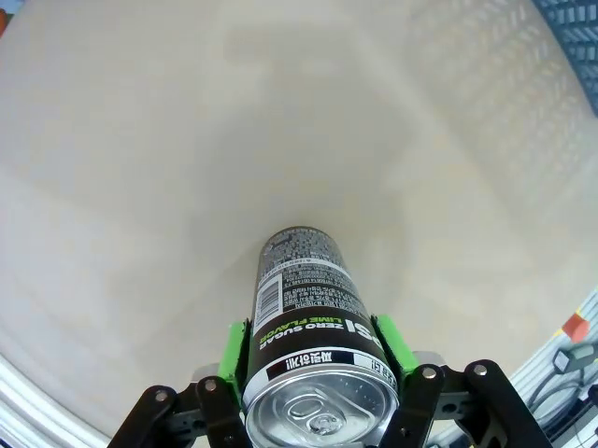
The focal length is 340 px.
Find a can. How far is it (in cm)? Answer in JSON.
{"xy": [320, 389], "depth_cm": 9.9}
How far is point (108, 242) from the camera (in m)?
0.221
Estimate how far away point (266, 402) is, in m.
0.099
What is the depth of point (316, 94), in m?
0.198
